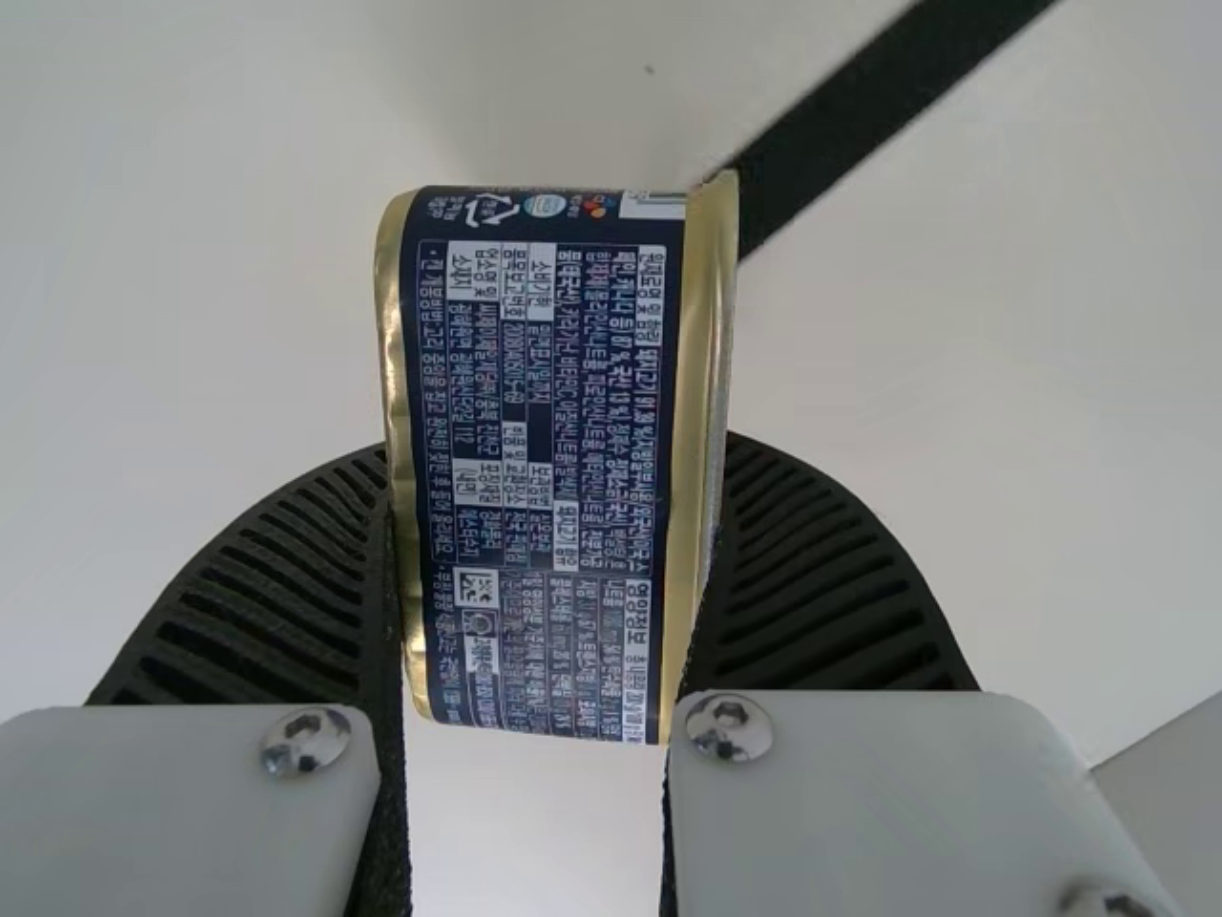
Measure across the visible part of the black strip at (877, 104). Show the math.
True size ≈ 2.4 cm
Endpoints: (844, 65), (899, 131)
Size in the image = √((899 − 844)² + (131 − 65)²) = 86 px
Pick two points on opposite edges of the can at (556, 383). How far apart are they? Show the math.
True size ≈ 7.5 cm
Endpoints: (556, 190), (556, 734)
Size in the image = 734 − 190 = 544 px
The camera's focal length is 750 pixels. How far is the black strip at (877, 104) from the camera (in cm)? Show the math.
Depth = focal length × true size / size in the image = 750 × 2.4 / 86 = 20.9 cm
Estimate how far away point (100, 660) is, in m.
0.246
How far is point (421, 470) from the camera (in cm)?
9.9
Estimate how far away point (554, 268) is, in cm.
9.0
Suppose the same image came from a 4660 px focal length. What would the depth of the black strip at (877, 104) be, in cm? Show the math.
Depth = focal length × true size / size in the image = 4660 × 2.4 / 86 = 130.0 cm
